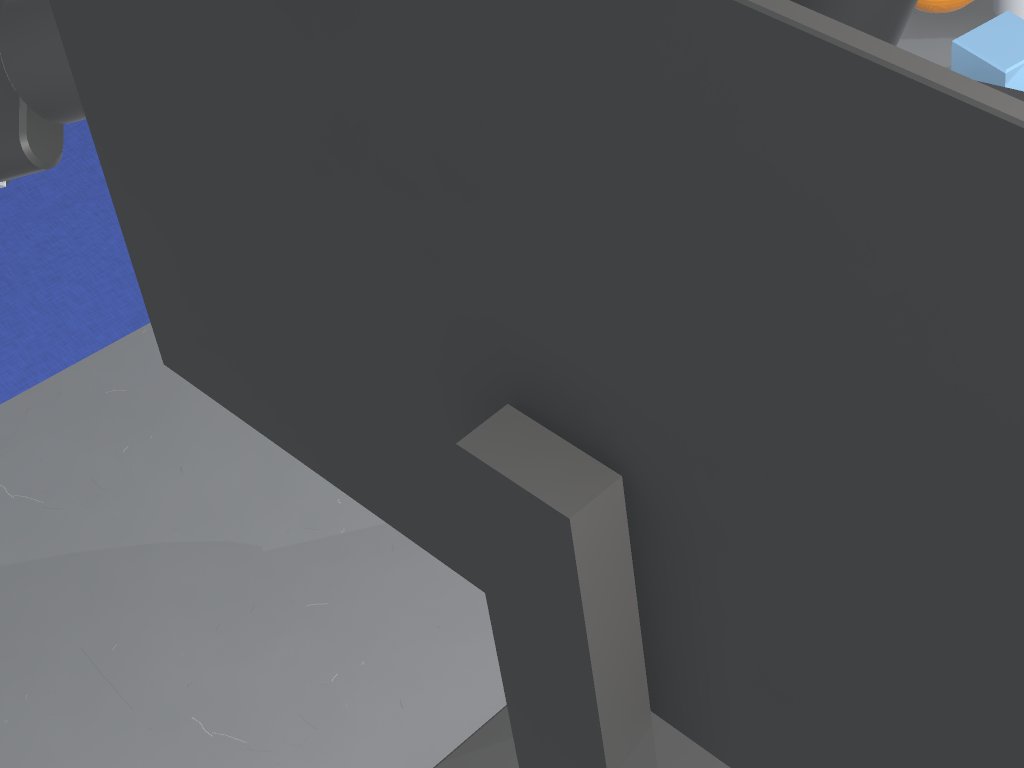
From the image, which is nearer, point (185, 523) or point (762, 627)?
point (762, 627)

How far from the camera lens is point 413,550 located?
109.2 cm

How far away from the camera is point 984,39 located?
1270 millimetres

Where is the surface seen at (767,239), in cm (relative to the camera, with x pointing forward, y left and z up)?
(59.0, -6.9, 3.9)

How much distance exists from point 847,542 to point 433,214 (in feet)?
0.588

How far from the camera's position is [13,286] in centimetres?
248.4

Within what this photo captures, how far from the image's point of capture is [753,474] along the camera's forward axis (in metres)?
0.665

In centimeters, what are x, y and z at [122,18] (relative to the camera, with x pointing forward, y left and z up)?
(81.4, 14.6, 13.7)

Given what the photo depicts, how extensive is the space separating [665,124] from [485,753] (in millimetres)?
459

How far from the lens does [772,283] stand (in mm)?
600

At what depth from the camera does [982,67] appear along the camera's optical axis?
49.69 inches

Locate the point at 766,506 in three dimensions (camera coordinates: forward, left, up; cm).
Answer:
(67.0, -7.8, -3.8)

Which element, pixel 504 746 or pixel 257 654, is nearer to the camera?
pixel 504 746

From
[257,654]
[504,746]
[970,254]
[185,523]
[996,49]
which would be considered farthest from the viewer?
[996,49]

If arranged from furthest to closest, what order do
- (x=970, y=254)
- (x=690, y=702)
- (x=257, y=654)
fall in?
(x=257, y=654) → (x=690, y=702) → (x=970, y=254)

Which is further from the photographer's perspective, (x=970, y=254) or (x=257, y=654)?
(x=257, y=654)

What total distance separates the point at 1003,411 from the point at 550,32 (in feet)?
0.543

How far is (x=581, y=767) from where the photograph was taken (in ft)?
2.704

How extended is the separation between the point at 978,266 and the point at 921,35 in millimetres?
857

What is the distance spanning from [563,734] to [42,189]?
1.920 metres

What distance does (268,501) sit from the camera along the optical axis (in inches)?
44.46

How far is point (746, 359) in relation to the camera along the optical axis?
0.631 meters

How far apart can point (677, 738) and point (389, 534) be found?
20.3 centimetres
